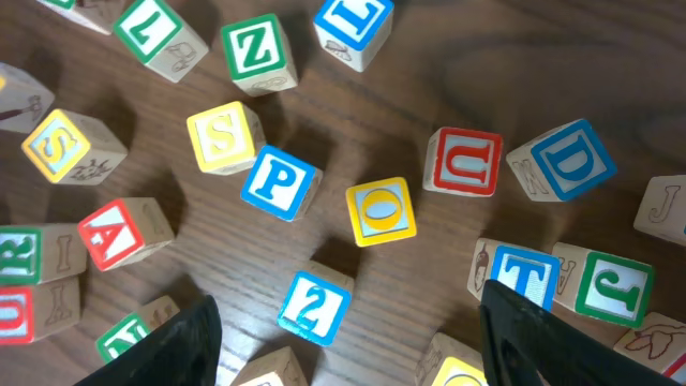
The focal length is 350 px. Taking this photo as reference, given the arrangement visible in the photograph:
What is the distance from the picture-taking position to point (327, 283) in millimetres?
170

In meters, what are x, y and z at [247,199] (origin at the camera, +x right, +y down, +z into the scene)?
(-0.046, 0.004, 0.174)

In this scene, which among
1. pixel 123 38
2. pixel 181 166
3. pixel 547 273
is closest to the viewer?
pixel 547 273

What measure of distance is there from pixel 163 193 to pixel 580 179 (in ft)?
0.736

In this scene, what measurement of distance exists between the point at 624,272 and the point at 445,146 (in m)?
0.100

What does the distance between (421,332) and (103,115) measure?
0.761 feet

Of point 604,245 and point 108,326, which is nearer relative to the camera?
point 604,245

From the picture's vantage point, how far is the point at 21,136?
0.218 m

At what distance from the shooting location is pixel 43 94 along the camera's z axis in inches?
8.26

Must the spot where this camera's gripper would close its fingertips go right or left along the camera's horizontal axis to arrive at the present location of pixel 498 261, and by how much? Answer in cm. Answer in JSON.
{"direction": "right", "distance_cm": 7.5}

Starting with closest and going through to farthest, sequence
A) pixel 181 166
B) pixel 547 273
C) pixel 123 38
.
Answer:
pixel 547 273
pixel 123 38
pixel 181 166

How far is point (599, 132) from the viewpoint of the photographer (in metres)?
0.190

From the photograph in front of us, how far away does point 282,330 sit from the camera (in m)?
0.202

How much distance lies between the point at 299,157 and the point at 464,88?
102 mm

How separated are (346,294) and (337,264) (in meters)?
0.033

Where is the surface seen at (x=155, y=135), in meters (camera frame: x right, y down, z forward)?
(-0.112, -0.034, 0.211)

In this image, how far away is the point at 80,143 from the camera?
0.182 meters

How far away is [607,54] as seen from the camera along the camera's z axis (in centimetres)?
19.1

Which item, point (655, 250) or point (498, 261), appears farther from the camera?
point (655, 250)

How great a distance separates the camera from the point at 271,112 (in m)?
0.205

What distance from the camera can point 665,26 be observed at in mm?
188

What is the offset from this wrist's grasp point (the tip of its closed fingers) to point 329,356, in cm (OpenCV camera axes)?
(-0.5, 6.0, 10.4)

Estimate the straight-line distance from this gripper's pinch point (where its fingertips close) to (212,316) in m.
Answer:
0.034

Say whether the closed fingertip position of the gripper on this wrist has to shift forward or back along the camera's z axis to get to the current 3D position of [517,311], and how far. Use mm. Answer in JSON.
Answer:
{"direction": "back", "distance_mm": 19}

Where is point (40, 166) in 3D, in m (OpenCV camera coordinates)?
(-0.161, -0.013, 0.185)

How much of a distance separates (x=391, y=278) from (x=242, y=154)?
106 mm

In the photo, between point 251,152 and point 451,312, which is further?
point 451,312
